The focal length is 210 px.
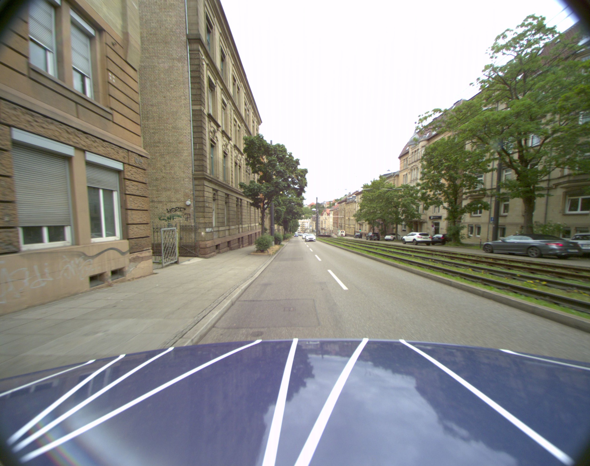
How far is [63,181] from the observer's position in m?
4.67

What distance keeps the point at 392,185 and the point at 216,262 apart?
131ft

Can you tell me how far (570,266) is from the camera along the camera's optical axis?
376 inches

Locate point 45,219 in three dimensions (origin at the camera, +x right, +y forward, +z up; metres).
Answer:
(-5.27, 4.35, 0.34)

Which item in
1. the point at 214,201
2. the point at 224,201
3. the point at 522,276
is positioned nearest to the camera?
the point at 522,276

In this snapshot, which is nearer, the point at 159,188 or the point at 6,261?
the point at 6,261

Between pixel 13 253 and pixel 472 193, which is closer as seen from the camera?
pixel 13 253

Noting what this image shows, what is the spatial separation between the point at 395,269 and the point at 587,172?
1796cm

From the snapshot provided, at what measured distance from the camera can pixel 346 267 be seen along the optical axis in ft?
32.8

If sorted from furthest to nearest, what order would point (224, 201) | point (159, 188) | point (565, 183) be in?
point (565, 183) → point (224, 201) → point (159, 188)

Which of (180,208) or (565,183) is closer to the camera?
(180,208)

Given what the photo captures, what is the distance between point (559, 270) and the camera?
7.59 metres

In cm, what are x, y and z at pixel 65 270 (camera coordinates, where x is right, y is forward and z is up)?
(-506, 454, -76)

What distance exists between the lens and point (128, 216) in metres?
6.29

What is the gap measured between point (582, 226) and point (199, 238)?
29.3 meters

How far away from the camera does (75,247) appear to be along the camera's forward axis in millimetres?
4833

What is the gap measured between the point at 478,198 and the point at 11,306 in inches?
1442

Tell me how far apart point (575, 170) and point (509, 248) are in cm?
917

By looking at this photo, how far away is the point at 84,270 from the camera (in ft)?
16.2

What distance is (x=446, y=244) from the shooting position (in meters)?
24.9

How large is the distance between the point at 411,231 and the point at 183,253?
141ft

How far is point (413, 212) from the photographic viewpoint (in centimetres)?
3195

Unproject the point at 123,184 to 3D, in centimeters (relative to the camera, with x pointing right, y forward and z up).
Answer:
(-514, 615, 151)
